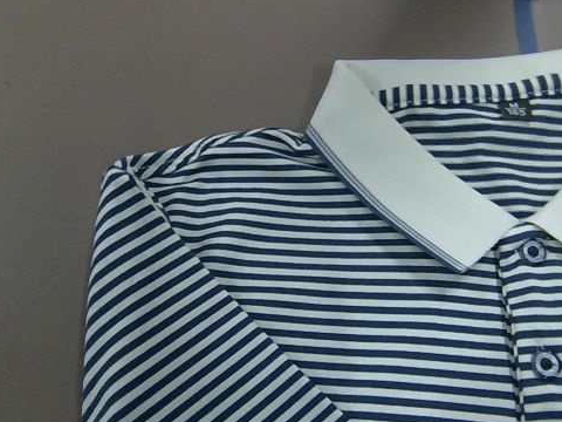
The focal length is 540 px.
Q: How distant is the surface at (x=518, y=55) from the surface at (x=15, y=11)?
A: 11.1 inches.
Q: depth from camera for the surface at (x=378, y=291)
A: 9.2 inches.
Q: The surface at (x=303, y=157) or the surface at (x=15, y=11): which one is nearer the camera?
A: The surface at (x=303, y=157).
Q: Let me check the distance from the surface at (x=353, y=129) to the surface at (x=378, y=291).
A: 3.1 inches.
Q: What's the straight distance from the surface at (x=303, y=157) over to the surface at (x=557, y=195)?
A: 4.7 inches.
